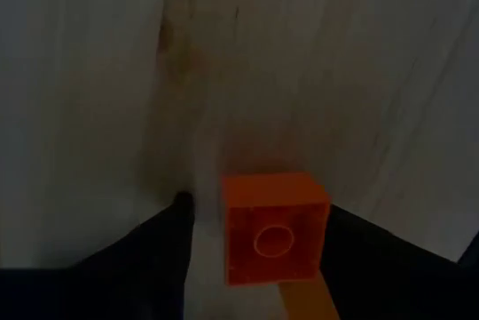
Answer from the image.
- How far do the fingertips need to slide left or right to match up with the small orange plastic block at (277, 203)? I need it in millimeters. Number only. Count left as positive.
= -3
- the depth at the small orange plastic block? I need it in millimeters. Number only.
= 77
